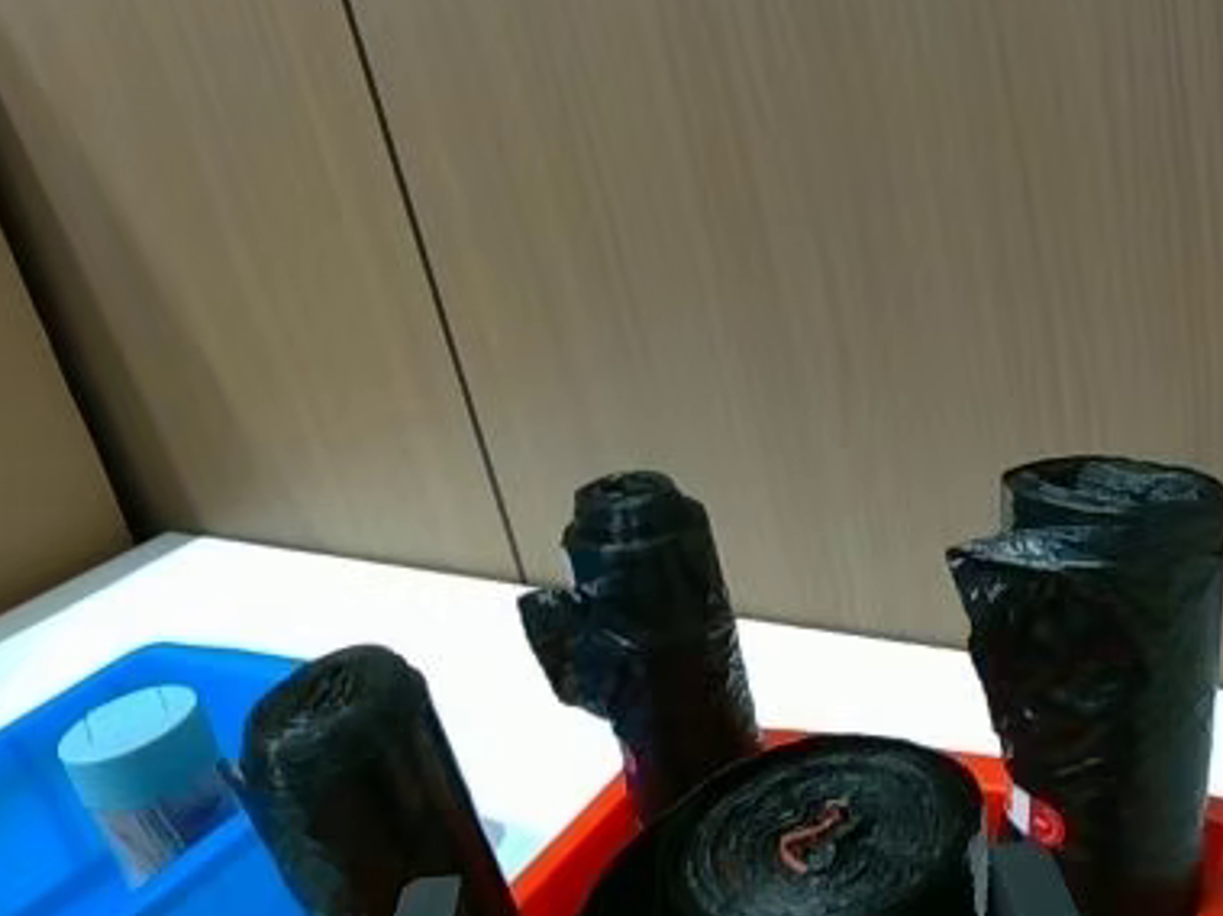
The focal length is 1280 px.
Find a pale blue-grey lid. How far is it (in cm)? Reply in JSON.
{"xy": [140, 749], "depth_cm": 42.9}
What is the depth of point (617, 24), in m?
0.503
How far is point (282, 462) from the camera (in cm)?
80.2
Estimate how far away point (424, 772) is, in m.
0.247
